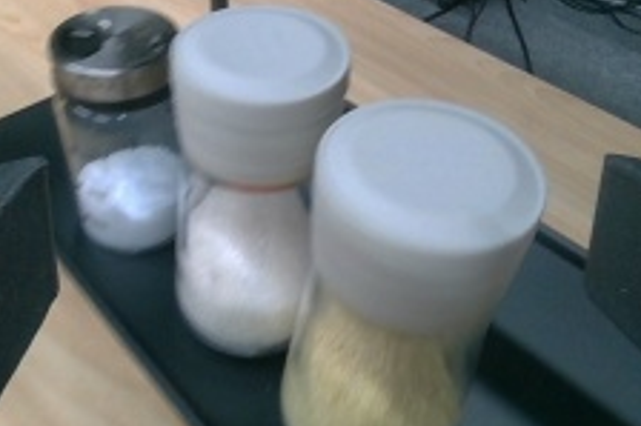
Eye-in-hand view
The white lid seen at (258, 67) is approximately 0.045 m in width.
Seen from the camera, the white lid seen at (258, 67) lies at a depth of 0.159 m.
